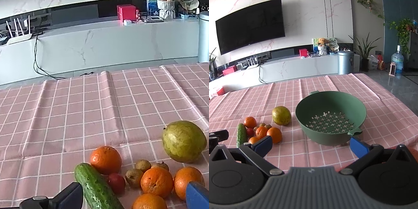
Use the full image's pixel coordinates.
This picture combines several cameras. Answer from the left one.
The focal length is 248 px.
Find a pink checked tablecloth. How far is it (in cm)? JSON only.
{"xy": [7, 135], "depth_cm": 47.4}
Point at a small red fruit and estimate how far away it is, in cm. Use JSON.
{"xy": [117, 183], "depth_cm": 33.6}
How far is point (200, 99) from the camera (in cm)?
55.3
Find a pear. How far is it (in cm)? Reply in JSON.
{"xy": [184, 141], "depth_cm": 35.4}
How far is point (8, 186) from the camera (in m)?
0.356
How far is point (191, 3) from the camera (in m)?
1.852
